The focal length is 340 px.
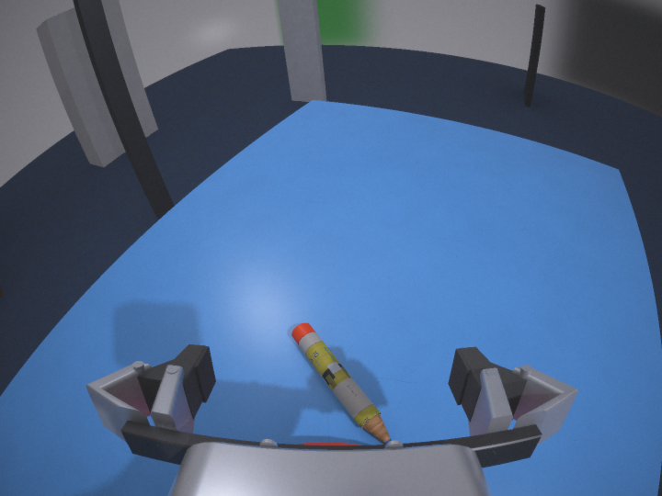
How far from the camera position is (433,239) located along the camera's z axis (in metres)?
0.351

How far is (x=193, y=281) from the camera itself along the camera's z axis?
336 millimetres

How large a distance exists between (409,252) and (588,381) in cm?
22.0

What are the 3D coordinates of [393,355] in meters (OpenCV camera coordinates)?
(0.051, 0.088, 0.262)

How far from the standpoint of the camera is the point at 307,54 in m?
2.227

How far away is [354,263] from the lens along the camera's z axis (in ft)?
1.105

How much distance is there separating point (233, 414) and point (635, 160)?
9.619 ft

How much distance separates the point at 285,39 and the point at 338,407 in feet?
8.635

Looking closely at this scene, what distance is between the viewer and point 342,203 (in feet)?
1.333

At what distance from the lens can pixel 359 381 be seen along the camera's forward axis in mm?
249

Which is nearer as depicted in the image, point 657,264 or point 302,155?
point 302,155

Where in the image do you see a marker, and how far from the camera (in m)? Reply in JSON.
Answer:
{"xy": [340, 382], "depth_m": 0.232}

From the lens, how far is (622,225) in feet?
1.111

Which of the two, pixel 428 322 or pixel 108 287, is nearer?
pixel 428 322

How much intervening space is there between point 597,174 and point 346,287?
46.2cm

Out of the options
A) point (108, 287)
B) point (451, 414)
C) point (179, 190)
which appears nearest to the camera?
point (451, 414)

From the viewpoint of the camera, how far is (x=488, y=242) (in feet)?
1.116

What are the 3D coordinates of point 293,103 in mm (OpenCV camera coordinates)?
(-302, -1176, 2550)
